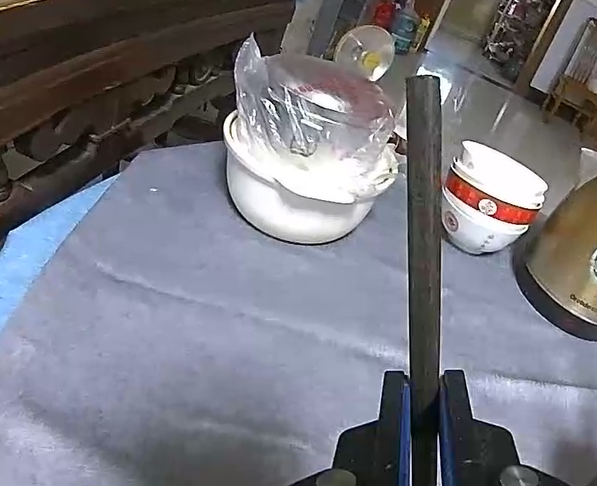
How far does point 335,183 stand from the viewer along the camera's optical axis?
43.3 centimetres

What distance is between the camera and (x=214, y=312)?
40.1 centimetres

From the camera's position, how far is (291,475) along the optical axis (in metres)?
0.301

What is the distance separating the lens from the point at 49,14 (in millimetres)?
332

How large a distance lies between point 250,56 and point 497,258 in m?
0.378

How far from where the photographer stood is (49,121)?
40.9 cm

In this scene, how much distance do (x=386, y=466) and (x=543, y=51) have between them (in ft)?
15.528

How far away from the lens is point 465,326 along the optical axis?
1.515 ft

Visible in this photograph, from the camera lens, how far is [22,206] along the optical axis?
0.420 metres

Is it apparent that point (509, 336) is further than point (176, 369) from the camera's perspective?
Yes

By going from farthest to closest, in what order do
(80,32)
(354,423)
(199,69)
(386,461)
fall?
1. (199,69)
2. (80,32)
3. (354,423)
4. (386,461)

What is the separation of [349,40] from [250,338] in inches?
91.48

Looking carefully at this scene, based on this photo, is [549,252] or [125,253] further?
[549,252]

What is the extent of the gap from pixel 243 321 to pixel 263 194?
0.122 m

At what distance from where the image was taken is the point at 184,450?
298 mm

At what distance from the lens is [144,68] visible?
517 mm

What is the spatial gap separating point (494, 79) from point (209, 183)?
14.492ft

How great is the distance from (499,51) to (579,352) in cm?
467.7

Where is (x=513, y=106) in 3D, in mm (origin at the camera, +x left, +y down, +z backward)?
(-1755, -1168, -3727)

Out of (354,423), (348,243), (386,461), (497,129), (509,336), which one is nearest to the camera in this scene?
(386,461)

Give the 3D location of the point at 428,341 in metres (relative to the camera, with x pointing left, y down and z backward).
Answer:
(-0.028, 0.022, -0.104)

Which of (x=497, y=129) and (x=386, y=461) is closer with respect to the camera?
(x=386, y=461)

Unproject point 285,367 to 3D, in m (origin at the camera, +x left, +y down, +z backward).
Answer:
(0.012, 0.095, -0.374)
